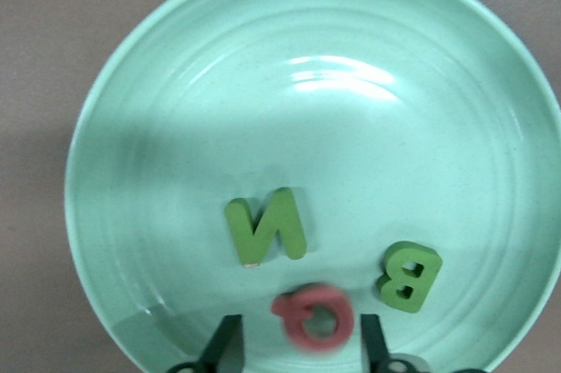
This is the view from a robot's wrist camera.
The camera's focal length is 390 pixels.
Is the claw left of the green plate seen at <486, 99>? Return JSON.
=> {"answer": true}
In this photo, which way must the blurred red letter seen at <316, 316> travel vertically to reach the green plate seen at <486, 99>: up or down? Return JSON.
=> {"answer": "up"}
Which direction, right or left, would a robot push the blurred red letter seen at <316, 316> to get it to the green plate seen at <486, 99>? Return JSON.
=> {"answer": "right"}
